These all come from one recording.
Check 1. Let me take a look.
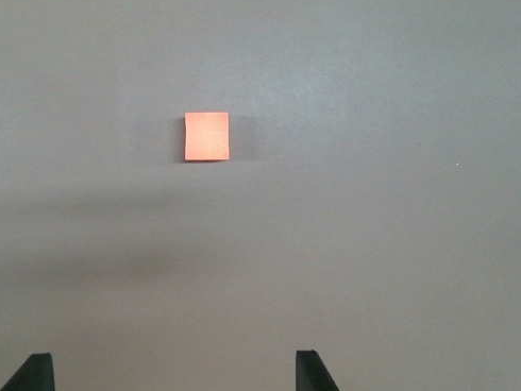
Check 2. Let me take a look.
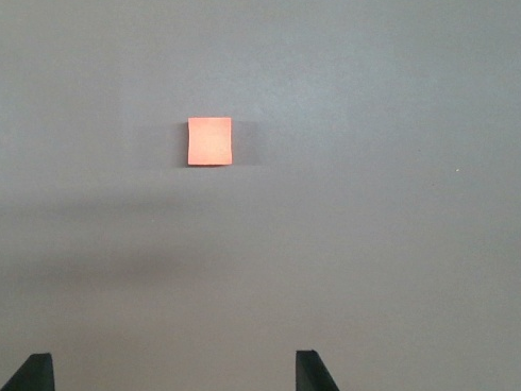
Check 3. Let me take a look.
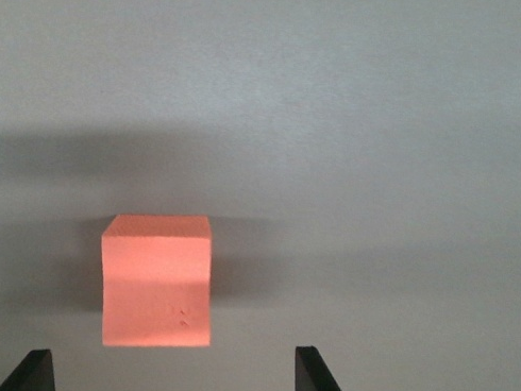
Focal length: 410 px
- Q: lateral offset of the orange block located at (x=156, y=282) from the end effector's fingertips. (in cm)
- left: 1.3 cm
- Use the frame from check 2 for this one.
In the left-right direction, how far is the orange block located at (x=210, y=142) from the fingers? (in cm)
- right: 2.5 cm
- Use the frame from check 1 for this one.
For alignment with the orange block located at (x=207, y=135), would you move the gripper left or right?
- right
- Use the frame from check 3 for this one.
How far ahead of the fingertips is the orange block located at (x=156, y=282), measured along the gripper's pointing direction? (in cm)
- 5.9 cm
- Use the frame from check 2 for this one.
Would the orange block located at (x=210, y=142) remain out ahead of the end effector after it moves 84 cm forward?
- no
